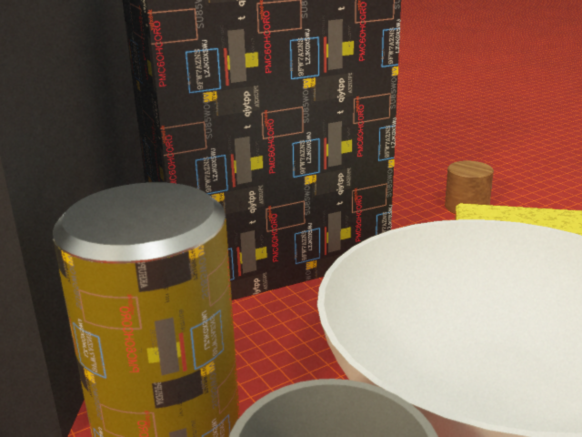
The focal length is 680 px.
In three-dimensional space, how far apart are the bowl at <508, 330> and the spot at pixel <280, 186>? Reply in plain English.

Straight-line distance, the bowl at <508, 330> to the spot at pixel <280, 186>: 6 inches.

Tell me the distance between the camera and the cylinder at <468, 184>. Answer in a sentence.

Looking through the camera, the cylinder at <468, 184> is about 21 inches away.

Need to know the nearer one: the spot at pixel <400, 147> or the can at <151, 310>. Answer in a sentence.

Measured from the camera, the closer of the spot at pixel <400, 147> and the can at <151, 310> is the can at <151, 310>.

Estimate the camera's range to the bowl at <508, 330>. Answer in a sentence.

The image puts the bowl at <508, 330> at a depth of 15 inches.

What's the depth of the spot at pixel <61, 425> in this frame? Answer in a sentence.

The z-distance from the camera to the spot at pixel <61, 425> is 12 inches.

